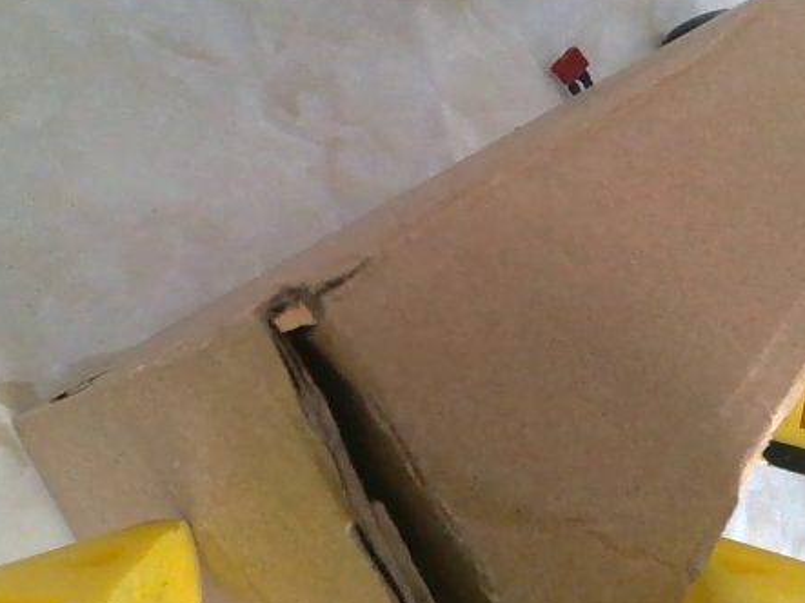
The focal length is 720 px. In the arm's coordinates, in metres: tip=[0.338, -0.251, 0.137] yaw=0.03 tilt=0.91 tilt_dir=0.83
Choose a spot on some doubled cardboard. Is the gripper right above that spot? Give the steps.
Doubled cardboard: pixel (573, 331)
Spot straight below the gripper: (421, 561)
Error right in the image: about -0.004 m
Error up in the image: about 0.027 m
Image right, in the arm's axes = (cos(yaw), sin(yaw)) = (cos(0.03), sin(0.03)) = (1.000, 0.030)
Image up, in the arm's axes = (-sin(yaw), cos(yaw)) = (-0.030, 1.000)
Move = error right * image right + error up * image up = -0.004 * (1.000, 0.030) + 0.027 * (-0.030, 1.000) = (-0.005, 0.027) m
Goal = tip + move = (0.338, -0.251) + (-0.005, 0.027) = (0.333, -0.224) m
Distance to move = sqrt((-0.005)^2 + 0.027^2) = 0.027 m
Lined up (within 0.02 m)? 0.027 >= 0.02, so no
